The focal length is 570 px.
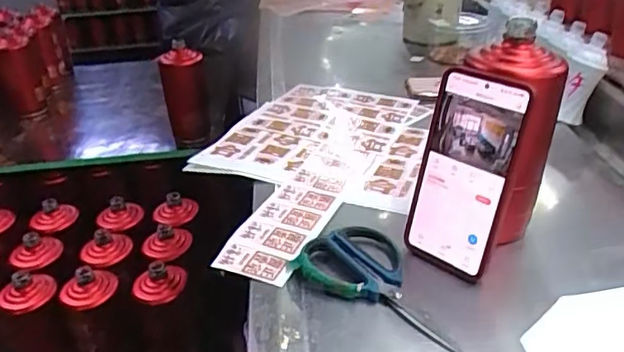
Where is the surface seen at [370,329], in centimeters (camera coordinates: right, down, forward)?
(4.5, 11.8, 44.1)

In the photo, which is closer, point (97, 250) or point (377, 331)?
point (377, 331)

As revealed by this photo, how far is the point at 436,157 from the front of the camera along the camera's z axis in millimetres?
493

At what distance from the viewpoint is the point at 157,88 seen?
1395mm

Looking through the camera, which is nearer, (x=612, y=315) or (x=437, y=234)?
(x=612, y=315)

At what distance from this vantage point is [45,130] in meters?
1.308

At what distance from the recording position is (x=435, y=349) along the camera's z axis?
0.422 m

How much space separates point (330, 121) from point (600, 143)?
380 mm

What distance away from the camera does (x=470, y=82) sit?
1.541 feet

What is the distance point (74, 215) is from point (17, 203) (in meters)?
0.223

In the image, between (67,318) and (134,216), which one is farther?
(134,216)

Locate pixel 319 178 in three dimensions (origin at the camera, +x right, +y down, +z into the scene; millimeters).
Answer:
(8, 2, 650)

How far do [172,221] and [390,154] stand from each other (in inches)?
17.83

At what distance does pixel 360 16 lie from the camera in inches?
51.33

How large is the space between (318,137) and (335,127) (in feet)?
0.127

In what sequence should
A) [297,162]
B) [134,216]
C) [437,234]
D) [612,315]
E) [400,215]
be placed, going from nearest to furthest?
[612,315] → [437,234] → [400,215] → [297,162] → [134,216]

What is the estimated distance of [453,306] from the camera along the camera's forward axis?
476mm

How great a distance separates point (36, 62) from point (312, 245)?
1073 millimetres

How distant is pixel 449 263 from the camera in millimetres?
502

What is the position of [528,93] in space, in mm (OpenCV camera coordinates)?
(166, -63, 440)

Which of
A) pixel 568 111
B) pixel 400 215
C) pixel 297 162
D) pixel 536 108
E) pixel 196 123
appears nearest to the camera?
pixel 536 108

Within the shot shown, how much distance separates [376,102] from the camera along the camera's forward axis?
0.858m

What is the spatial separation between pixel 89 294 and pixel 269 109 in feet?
1.215
